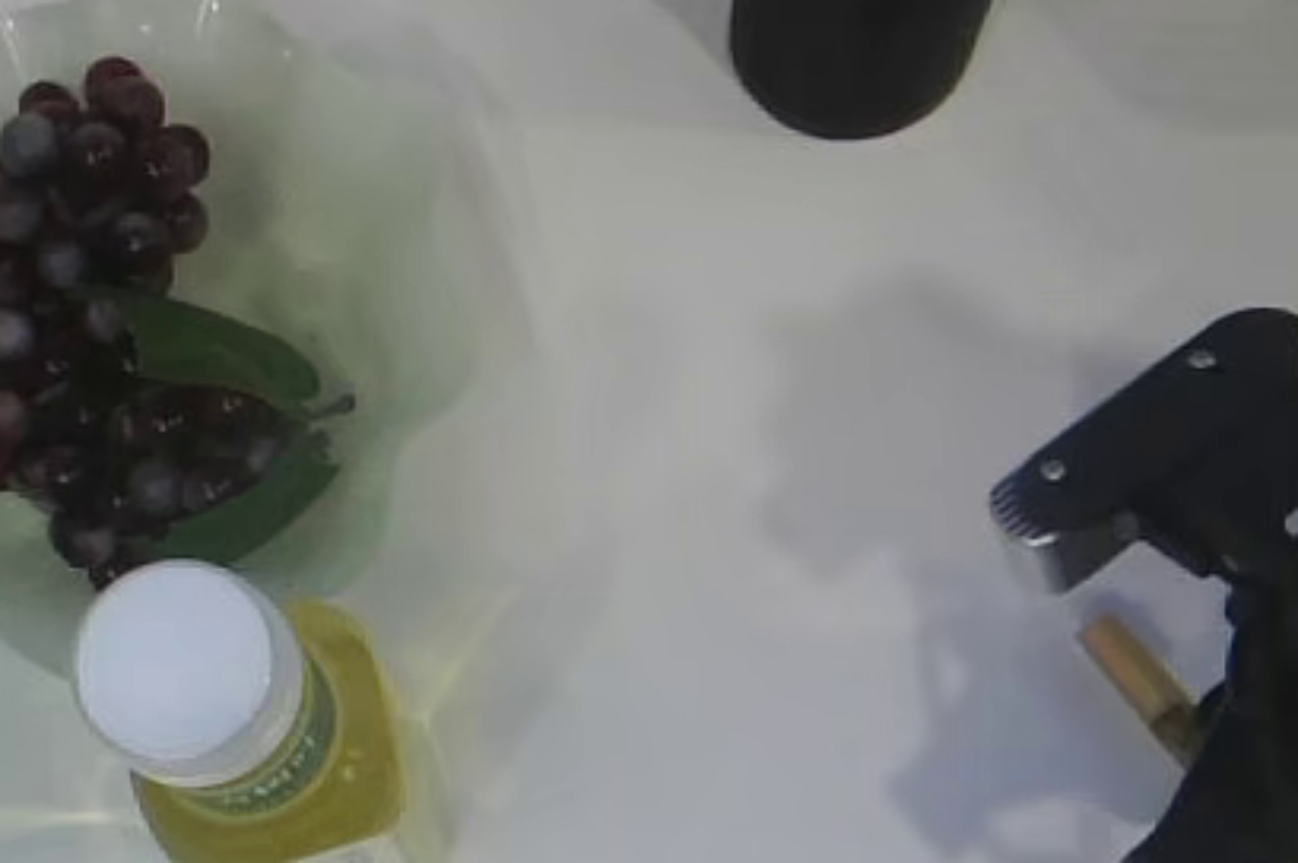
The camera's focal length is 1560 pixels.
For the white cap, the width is 43 mm.
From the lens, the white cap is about 284 mm away.
